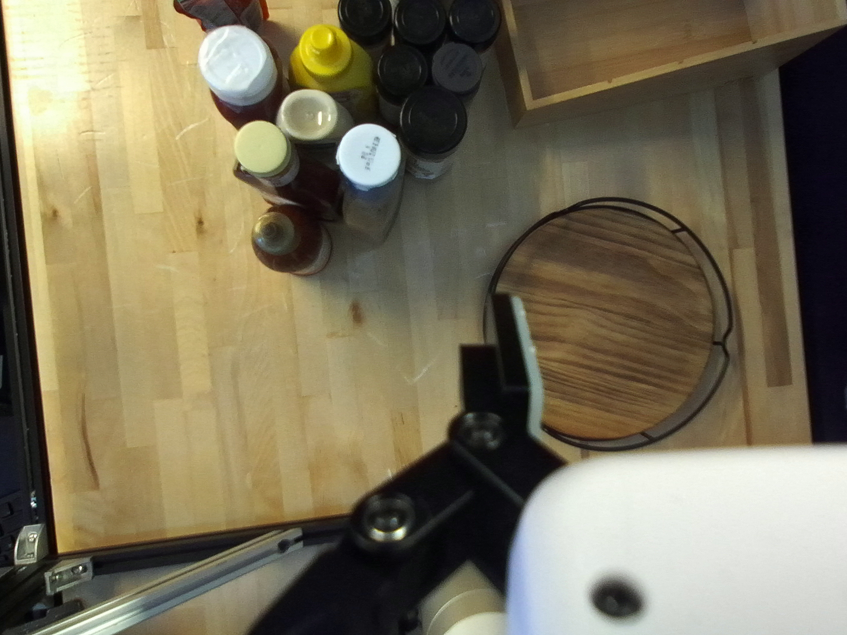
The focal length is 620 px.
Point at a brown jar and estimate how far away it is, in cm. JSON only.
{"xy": [292, 246], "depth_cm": 46.7}
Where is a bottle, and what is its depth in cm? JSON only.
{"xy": [292, 181], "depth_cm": 44.3}
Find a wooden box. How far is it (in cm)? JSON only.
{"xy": [594, 53], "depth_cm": 62.4}
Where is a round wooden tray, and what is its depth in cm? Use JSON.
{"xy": [602, 270], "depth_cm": 60.8}
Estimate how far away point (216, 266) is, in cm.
60.4
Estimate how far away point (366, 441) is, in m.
0.616
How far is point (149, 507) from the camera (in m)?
0.600
